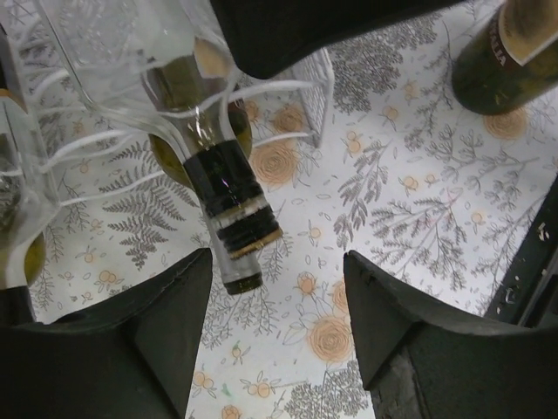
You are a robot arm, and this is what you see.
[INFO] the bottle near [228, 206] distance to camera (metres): 0.149
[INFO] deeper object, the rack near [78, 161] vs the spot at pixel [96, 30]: rack near [78, 161]
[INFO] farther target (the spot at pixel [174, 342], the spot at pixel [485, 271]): spot at pixel [485, 271]
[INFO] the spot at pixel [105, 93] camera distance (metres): 0.137
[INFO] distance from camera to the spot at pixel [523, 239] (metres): 0.308
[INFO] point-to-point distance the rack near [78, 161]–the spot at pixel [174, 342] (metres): 0.305
